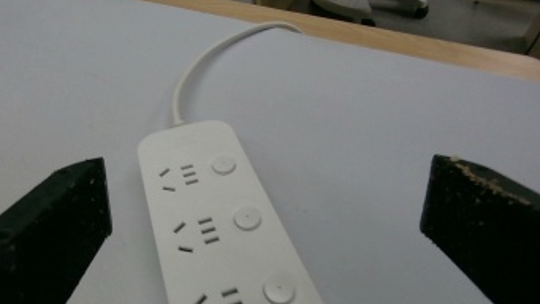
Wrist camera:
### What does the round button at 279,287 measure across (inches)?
0.5 inches

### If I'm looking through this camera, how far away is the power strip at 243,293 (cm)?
15.7 centimeters

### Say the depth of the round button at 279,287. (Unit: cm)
15.7 centimeters

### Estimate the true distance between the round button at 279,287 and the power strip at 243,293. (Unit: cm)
1.7 centimeters

